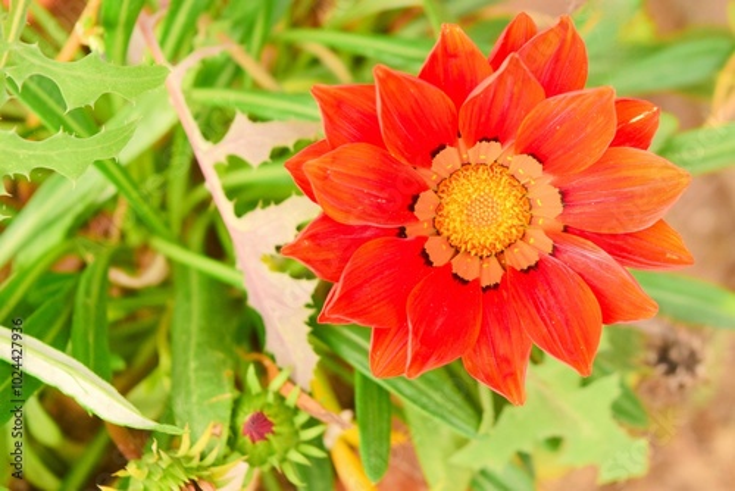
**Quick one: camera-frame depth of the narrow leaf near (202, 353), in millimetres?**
276 millimetres

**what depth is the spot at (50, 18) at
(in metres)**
0.290 metres

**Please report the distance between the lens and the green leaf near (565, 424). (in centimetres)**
31.2 centimetres

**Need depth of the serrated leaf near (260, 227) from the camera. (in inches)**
10.3 inches

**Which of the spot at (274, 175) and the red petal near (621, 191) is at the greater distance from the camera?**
The spot at (274, 175)

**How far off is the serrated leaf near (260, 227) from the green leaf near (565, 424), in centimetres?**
9.9 centimetres

